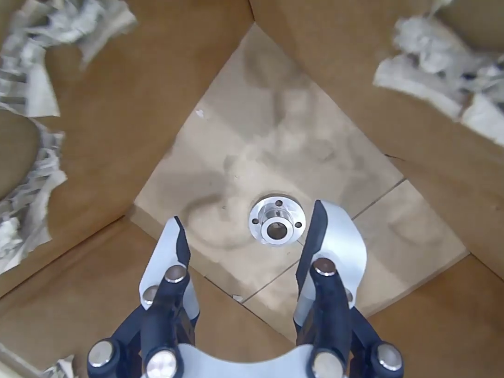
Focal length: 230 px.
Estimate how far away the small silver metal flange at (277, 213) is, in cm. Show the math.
True size ≈ 4.8 cm
Endpoints: (277, 195), (277, 245)
Size in pixels = 245 - 195 = 50 px
Depth = focal length × true size / size in pixels = 230 × 4.8 / 50 = 22.1 cm
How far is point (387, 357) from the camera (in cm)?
6.3
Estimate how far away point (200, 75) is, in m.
0.16
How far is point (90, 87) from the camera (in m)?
0.08
